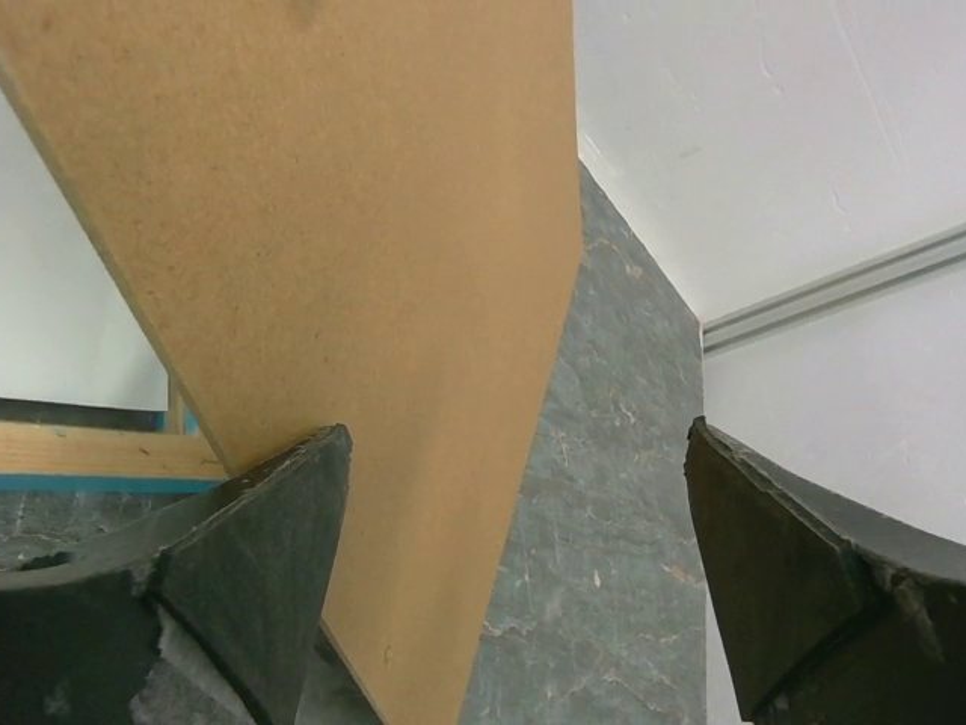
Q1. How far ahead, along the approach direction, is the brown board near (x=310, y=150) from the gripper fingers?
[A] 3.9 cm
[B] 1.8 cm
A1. A

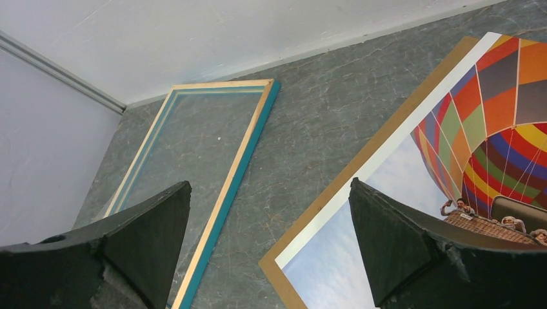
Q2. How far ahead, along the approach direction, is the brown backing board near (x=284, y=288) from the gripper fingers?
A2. 0.9 cm.

